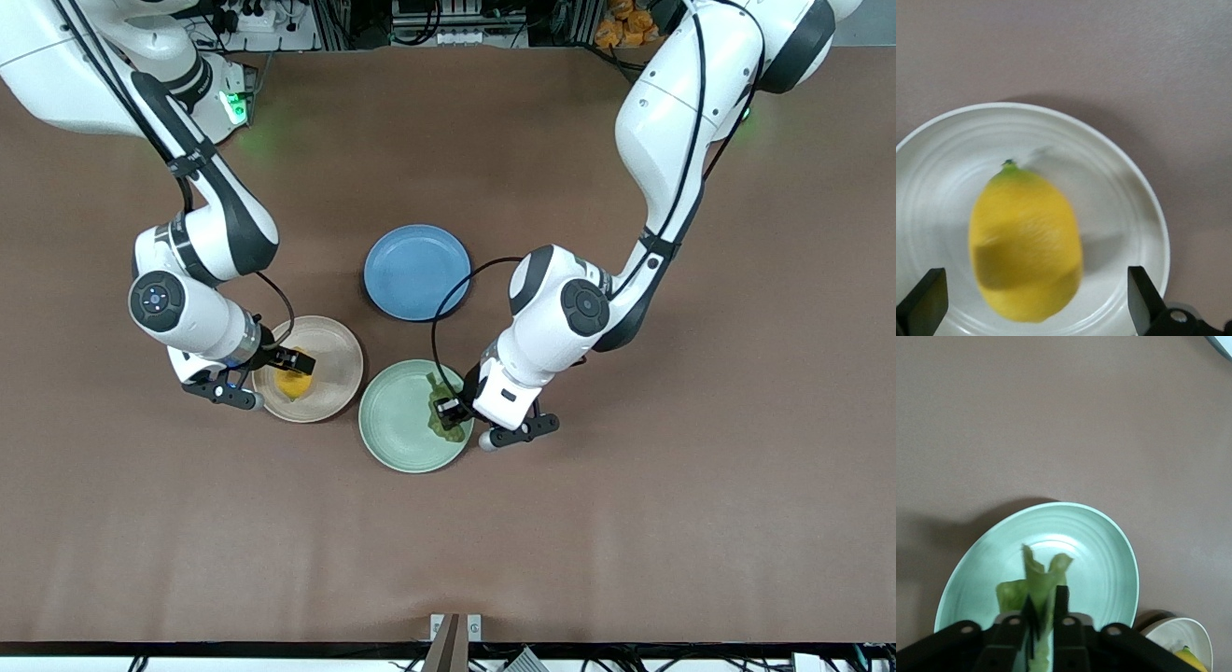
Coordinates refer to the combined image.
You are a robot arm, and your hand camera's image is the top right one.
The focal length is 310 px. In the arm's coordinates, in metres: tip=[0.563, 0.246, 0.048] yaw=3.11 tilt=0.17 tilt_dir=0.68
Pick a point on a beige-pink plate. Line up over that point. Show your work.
Beige-pink plate: pixel (1120, 198)
Going straight down, the gripper lands at: (1037, 271)
Offset right in the image ~ 0.046 m
Offset up in the image ~ 0.024 m
Image right, in the arm's axes = (cos(yaw), sin(yaw)) = (cos(3.11), sin(3.11)) = (-1.000, 0.032)
Image up, in the arm's axes = (-sin(yaw), cos(yaw)) = (-0.032, -1.000)
Move = offset right * image right + offset up * image up = 0.046 * (-1.000, 0.032) + 0.024 * (-0.032, -1.000) = (-0.047, -0.023) m
Goal = tip + move = (0.563, 0.246) + (-0.047, -0.023) = (0.516, 0.223) m
Length of the move = sqrt((-0.047)**2 + (-0.023)**2) = 0.052 m
Already lined up (within 0.02 m)? 0.052 >= 0.02, so no
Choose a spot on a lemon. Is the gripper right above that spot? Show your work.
Lemon: pixel (1024, 241)
Going straight down, the gripper lands at: (1037, 271)
Offset right in the image ~ -0.006 m
Offset up in the image ~ 0.020 m
Image right, in the arm's axes = (cos(yaw), sin(yaw)) = (cos(3.11), sin(3.11)) = (-1.000, 0.032)
Image up, in the arm's axes = (-sin(yaw), cos(yaw)) = (-0.032, -1.000)
Move = offset right * image right + offset up * image up = -0.006 * (-1.000, 0.032) + 0.020 * (-0.032, -1.000) = (0.005, -0.020) m
Goal = tip + move = (0.563, 0.246) + (0.005, -0.020) = (0.568, 0.226) m
Length of the move = sqrt(0.005**2 + (-0.020)**2) = 0.021 m
Lined up (within 0.02 m)? 0.021 >= 0.02, so no
